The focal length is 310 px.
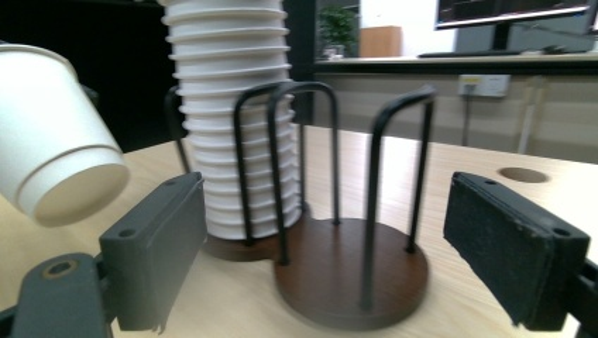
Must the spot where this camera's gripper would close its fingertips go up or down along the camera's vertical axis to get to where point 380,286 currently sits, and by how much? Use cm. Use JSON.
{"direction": "down", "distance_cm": 6.4}

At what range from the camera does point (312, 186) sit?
0.36 m

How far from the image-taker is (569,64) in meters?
1.02

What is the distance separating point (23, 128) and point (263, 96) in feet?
0.46

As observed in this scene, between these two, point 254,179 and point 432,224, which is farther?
point 432,224

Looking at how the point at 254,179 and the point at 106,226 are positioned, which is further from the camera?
the point at 106,226

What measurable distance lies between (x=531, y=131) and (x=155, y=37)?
154.1 cm

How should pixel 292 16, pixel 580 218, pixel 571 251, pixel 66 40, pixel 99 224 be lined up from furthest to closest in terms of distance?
pixel 292 16
pixel 66 40
pixel 99 224
pixel 580 218
pixel 571 251

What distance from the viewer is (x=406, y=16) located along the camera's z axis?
373.3 centimetres

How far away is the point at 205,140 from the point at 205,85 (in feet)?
0.13

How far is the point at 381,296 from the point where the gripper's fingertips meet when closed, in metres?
0.10

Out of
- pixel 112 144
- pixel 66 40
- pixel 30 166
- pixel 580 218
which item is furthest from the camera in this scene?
pixel 66 40

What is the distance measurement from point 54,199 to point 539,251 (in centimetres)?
22.2

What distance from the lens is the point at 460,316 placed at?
17.6 cm

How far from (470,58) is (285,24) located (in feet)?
2.44

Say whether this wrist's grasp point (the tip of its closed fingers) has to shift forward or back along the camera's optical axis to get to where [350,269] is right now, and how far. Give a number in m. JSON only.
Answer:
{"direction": "forward", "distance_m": 0.090}

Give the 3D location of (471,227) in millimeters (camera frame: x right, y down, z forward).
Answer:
(50, 17, 87)

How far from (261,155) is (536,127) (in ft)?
4.62

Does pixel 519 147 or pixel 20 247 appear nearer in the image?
pixel 20 247

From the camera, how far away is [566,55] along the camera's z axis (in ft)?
3.38

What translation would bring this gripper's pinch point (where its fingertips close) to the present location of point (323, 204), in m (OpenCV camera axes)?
(0.018, 0.029, 0.207)

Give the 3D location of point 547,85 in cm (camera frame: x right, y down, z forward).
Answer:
(94.6, -31.9, 114.8)

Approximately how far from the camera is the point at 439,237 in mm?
250

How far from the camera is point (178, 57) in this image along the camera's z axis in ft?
0.66

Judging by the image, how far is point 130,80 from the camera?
1.11 meters

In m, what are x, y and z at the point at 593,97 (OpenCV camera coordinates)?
(1.050, -0.255, 1.083)

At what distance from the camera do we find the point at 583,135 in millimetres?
1131
